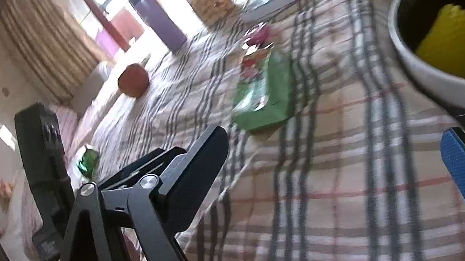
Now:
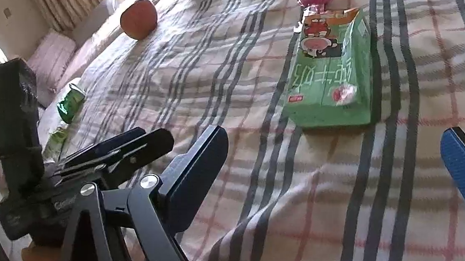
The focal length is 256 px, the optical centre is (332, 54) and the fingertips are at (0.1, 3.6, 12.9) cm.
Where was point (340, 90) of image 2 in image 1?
[260, 100]
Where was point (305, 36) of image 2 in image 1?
[242, 70]
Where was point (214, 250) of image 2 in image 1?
[201, 221]
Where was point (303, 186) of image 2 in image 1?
[247, 165]
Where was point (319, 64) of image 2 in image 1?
[251, 86]
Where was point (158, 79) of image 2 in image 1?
[158, 123]
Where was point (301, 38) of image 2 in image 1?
[241, 72]
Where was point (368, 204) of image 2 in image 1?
[285, 171]
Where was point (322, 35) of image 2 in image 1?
[253, 67]
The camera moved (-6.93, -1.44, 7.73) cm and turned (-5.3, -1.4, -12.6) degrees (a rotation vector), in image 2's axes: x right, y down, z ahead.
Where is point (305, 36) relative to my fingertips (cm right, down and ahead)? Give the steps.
In image 1: (242, 70)
Lens distortion: too large to triangulate
Depth by eye ≈ 18.7 cm
Right of the camera = (x − centre x) × depth ÷ focal length = (305 − 332) × 18.7 ÷ 256 = -2.0 cm
Down from the camera = (y − centre y) × depth ÷ focal length = (36 − 54) × 18.7 ÷ 256 = -1.3 cm
Offset = (right, down, depth) − fingertips = (-2.0, -1.3, 18.7) − (0.1, 3.6, 12.9) = (-2.1, -4.9, 5.8) cm
Would closing now pinch that exact spot? no
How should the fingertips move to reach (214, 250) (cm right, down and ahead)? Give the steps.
In image 1: (201, 221)
Lens distortion: too large to triangulate
Depth by eye ≈ 11.1 cm
Right of the camera ≈ -7.3 cm
Down from the camera ≈ 12.2 cm
Offset = (right, down, depth) − fingertips = (-7.3, 12.2, 11.1) − (0.1, 3.6, 12.9) = (-7.4, 8.6, -1.8) cm
Would closing now pinch that exact spot? no
